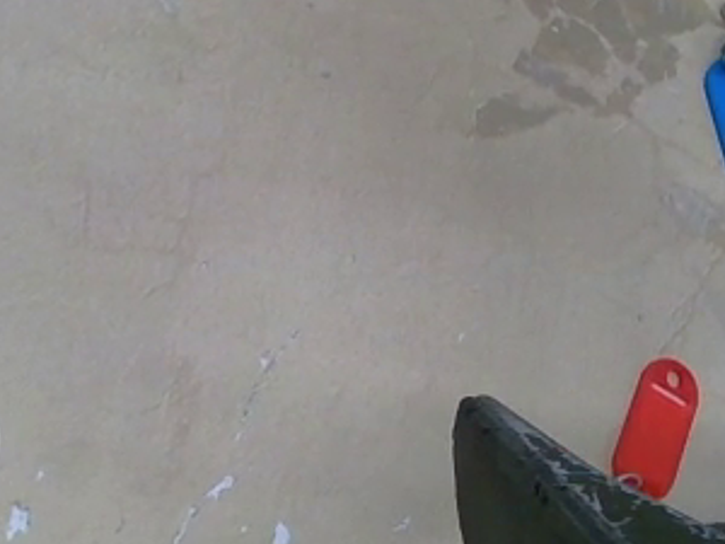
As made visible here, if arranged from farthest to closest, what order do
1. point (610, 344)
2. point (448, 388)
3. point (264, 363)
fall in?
point (610, 344)
point (448, 388)
point (264, 363)

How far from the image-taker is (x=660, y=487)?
0.31 m

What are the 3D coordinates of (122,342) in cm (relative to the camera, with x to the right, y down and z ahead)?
(-6.5, 1.9, 25.0)

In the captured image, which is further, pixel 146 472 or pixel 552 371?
pixel 552 371

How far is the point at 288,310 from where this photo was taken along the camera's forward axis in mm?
272

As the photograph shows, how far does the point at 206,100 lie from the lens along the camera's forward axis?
0.27 metres

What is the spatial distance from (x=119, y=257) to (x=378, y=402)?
0.09 metres

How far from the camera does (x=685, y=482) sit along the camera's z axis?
1.044 ft

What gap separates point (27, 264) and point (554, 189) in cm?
17.1

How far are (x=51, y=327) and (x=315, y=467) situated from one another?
8.3 cm

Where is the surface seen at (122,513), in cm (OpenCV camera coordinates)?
(-6.3, 6.4, 24.3)

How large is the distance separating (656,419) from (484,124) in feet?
0.36

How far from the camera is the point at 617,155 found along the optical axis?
0.33 metres

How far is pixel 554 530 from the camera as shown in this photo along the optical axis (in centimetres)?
10.0

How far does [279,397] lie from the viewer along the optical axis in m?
0.27

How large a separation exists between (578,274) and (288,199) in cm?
10.2

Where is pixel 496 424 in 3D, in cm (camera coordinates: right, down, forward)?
(1.8, 2.1, 13.0)

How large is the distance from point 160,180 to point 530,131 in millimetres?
126

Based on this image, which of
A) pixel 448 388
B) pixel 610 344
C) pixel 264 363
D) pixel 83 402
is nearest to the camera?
pixel 83 402

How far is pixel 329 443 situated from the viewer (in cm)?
27.0

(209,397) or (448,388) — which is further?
(448,388)

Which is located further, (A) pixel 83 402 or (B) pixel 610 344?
(B) pixel 610 344

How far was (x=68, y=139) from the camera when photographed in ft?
0.83
